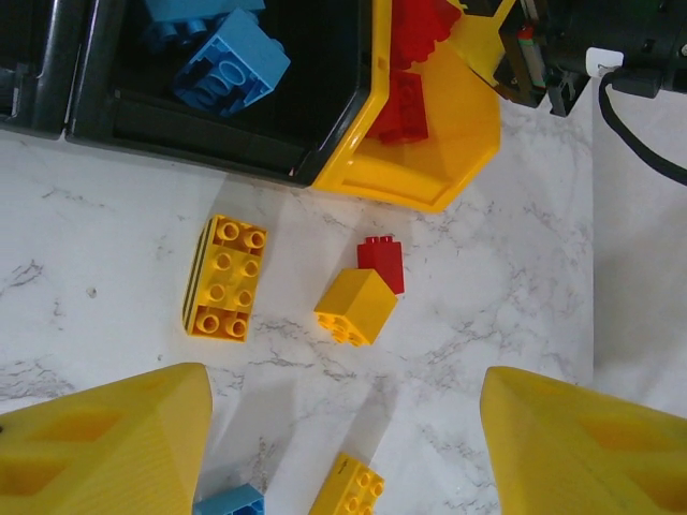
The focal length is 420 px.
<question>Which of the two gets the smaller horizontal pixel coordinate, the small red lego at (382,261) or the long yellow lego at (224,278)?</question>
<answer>The long yellow lego.</answer>
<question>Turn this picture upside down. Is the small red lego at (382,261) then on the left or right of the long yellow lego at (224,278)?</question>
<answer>Left.</answer>
